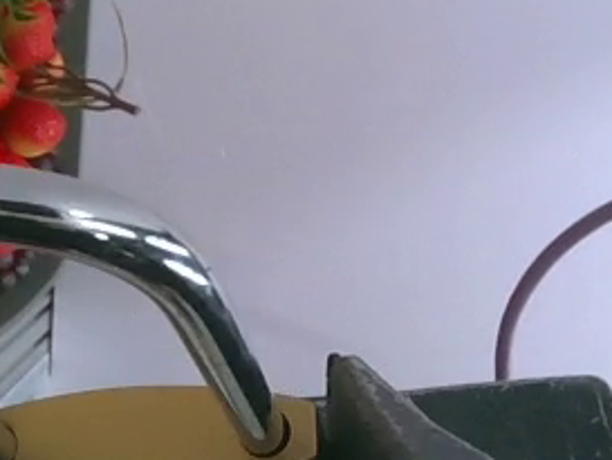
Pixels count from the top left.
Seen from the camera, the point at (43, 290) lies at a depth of 27.0 inches.
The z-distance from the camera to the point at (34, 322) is 32.7 inches.
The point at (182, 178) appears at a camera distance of 32.0 inches.
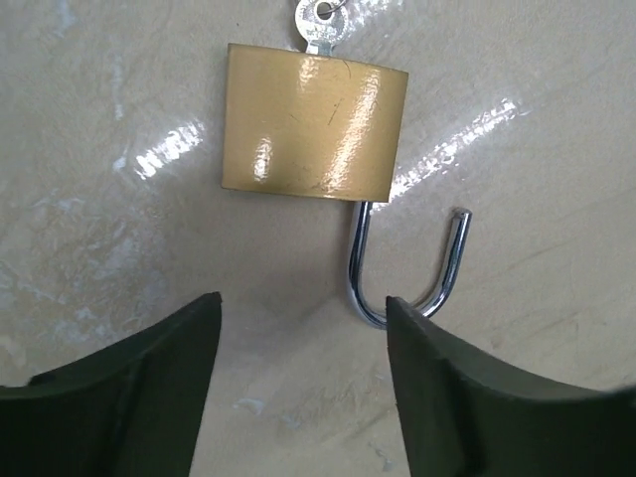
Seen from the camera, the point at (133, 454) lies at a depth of 3.1 inches.
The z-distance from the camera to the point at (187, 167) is 6.0 inches.
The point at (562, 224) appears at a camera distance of 7.5 inches.
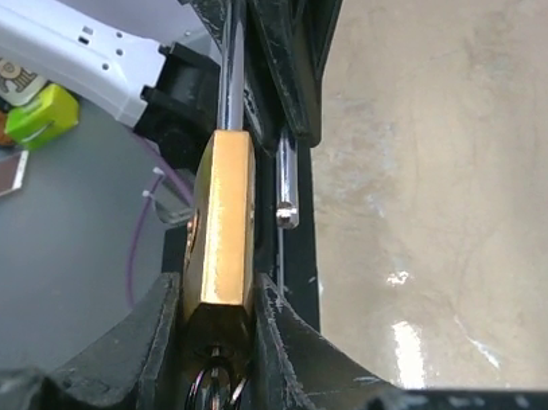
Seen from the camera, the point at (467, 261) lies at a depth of 15.9 inches.
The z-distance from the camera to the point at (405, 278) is 16.5 inches.
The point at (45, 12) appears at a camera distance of 15.9 inches.
